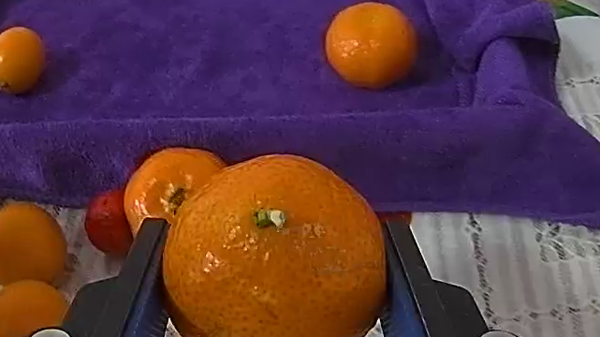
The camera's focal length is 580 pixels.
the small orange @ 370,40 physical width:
4.1 centimeters
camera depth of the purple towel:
32.1 centimeters
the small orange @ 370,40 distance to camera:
25.0 centimeters
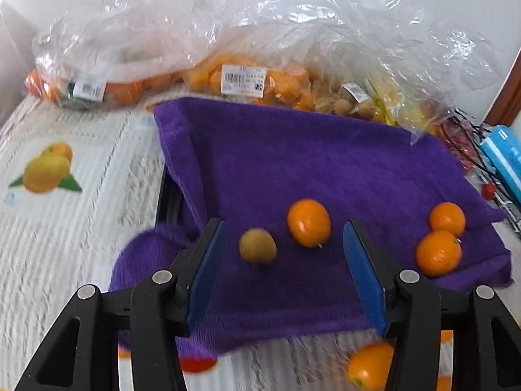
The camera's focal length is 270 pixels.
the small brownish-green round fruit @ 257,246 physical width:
2.6 centimeters
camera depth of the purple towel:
25.3 centimeters
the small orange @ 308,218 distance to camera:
19.4 centimeters
